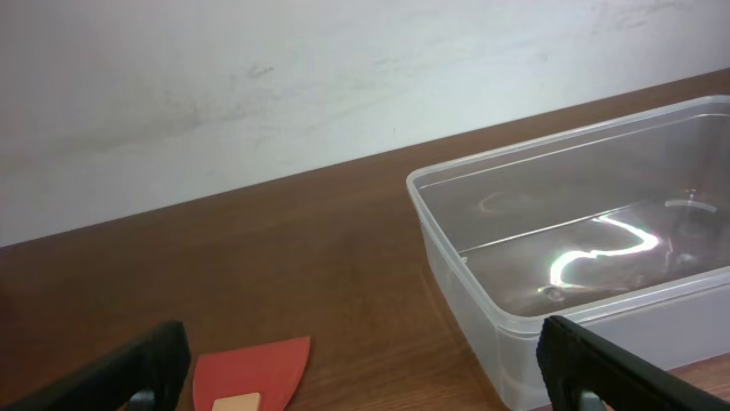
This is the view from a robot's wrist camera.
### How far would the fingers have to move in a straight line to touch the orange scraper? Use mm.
232

